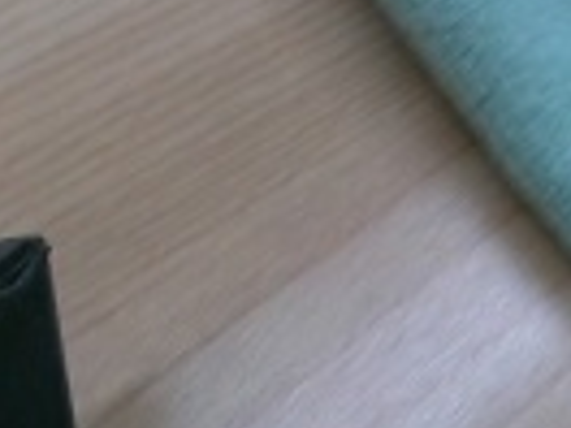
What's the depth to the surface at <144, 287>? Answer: About 119 millimetres.
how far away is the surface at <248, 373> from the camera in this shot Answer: About 112 millimetres.
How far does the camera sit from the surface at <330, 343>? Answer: About 112 millimetres.
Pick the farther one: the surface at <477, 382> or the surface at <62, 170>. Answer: The surface at <62, 170>.
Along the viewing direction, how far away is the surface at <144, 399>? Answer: About 112 millimetres.
